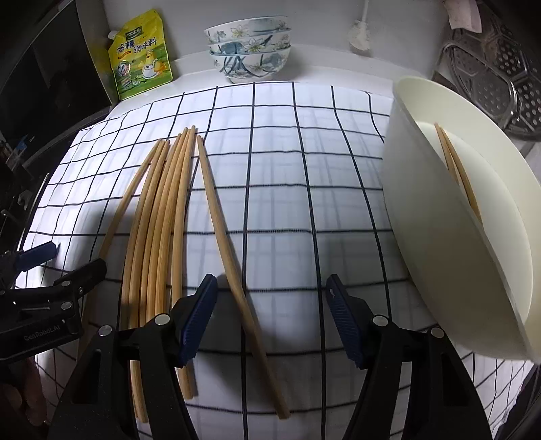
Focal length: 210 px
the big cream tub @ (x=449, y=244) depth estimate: 67mm
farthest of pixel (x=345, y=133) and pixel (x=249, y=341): pixel (x=345, y=133)
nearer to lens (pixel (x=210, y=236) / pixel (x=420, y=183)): pixel (x=420, y=183)
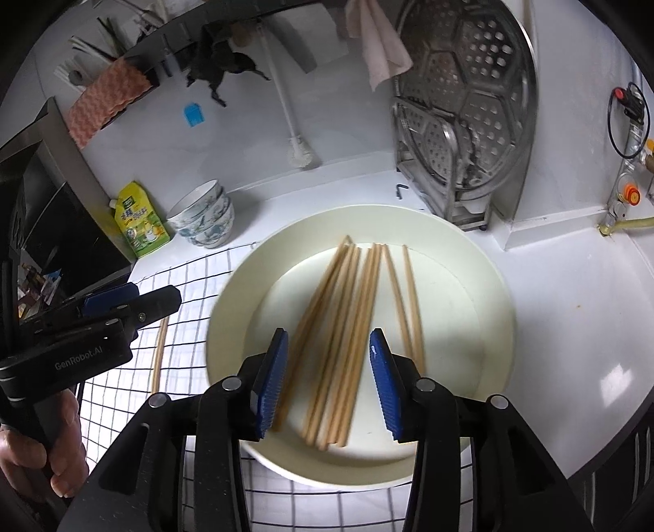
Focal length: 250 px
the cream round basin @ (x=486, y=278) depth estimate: 210mm
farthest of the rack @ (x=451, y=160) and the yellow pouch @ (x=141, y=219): the yellow pouch
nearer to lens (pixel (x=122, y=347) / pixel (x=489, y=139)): pixel (x=122, y=347)
